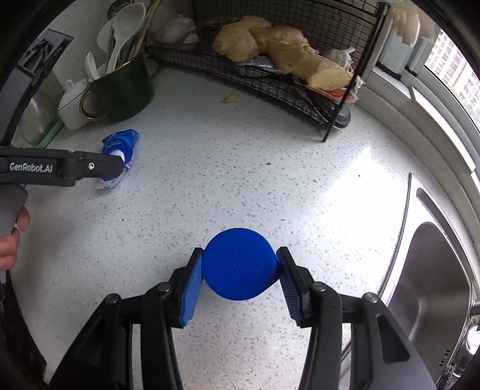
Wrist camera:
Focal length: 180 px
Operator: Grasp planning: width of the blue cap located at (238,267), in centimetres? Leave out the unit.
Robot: 4.4
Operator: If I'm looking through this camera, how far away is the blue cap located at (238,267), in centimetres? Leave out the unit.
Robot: 9.9
